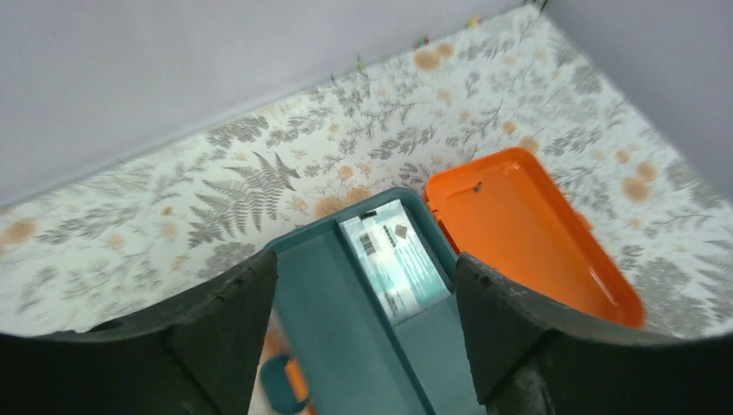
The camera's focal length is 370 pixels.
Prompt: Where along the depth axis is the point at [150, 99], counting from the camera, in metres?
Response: about 0.412 m

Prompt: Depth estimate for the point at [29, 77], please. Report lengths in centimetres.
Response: about 32.5 cm

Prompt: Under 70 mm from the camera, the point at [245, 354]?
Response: nope

